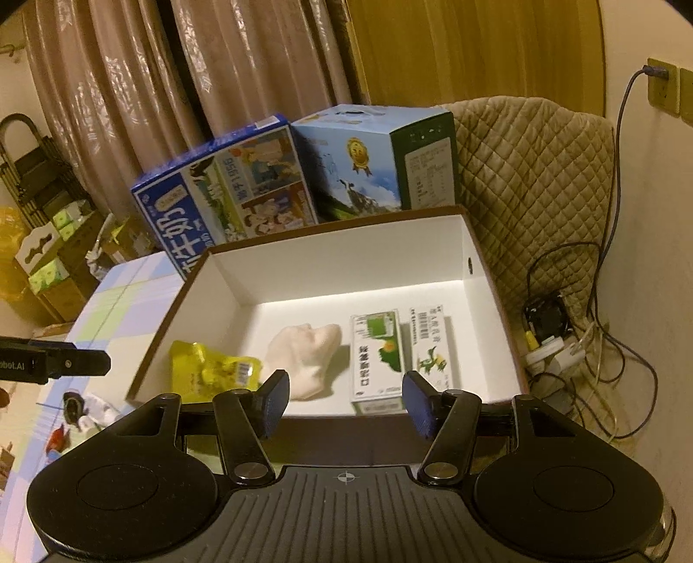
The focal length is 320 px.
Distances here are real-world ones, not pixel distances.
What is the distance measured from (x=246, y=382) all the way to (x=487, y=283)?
284 mm

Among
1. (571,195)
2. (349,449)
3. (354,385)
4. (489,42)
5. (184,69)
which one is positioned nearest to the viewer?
(349,449)

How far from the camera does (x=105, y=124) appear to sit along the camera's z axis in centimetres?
116.0

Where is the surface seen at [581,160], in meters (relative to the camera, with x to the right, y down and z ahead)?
(0.453, -0.267, 0.464)

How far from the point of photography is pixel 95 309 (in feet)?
2.014

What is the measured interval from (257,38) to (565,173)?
4.057 feet

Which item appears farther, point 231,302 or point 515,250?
point 515,250

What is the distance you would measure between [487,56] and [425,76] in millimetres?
125

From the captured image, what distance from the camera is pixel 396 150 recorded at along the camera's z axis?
362mm

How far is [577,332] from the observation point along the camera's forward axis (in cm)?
66.2

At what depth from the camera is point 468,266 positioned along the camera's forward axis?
36.9 centimetres

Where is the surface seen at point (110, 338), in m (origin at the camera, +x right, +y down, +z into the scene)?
(-0.471, 0.078, 0.522)

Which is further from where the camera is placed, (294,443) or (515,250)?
(515,250)

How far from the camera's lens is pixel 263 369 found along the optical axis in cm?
36.9

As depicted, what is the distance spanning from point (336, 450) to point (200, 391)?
0.168 metres

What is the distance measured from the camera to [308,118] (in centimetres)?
51.3

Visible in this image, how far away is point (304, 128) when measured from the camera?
483 mm

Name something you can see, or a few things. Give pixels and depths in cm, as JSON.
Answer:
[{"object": "green carton", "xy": [377, 351], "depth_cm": 34.1}, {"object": "white carton", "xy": [431, 342], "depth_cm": 33.9}, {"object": "quilted cover", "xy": [532, 173], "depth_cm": 50.9}, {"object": "white cloth", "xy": [305, 353], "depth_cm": 34.3}, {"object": "yellow packet", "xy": [212, 373], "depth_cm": 34.0}, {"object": "white-lined brown box", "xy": [242, 312], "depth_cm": 48.3}]
